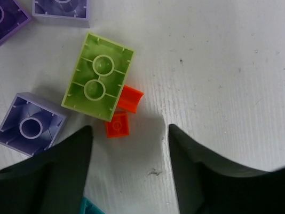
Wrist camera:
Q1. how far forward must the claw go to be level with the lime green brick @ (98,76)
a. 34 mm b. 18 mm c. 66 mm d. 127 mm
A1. b.

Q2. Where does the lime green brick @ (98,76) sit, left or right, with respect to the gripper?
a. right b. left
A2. b.

